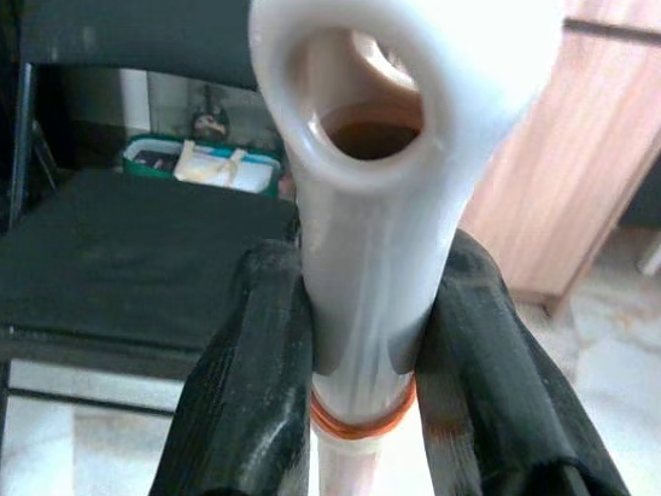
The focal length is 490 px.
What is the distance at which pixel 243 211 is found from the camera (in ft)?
2.67

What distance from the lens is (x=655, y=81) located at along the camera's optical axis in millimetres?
885

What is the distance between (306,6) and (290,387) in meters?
0.05

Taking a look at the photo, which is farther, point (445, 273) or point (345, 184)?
point (445, 273)

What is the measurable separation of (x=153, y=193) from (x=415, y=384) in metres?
0.79

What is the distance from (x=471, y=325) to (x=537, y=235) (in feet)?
3.66

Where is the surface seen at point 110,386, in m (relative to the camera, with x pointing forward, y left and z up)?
(0.932, 0.418, -0.263)

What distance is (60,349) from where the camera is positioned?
0.51 m

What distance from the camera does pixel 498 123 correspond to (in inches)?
2.44

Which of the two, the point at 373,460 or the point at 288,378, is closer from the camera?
the point at 288,378

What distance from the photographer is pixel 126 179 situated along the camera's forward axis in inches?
32.38

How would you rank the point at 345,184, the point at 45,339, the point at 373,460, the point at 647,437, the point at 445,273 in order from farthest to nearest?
the point at 647,437 > the point at 45,339 > the point at 373,460 > the point at 445,273 > the point at 345,184

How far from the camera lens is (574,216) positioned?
1.06 metres

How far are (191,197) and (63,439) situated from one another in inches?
18.58

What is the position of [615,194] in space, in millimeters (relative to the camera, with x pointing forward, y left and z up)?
(1027, -593, 111)

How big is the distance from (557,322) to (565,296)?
8.9 centimetres

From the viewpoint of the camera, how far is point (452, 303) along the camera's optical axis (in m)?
0.07

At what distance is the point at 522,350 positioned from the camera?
0.07 metres

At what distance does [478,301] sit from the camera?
73 mm

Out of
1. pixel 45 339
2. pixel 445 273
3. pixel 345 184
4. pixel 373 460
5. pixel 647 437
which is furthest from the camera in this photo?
pixel 647 437

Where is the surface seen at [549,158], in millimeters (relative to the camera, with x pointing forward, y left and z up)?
(980, -435, 178)

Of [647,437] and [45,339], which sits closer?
[45,339]

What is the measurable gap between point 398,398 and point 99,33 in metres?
0.71
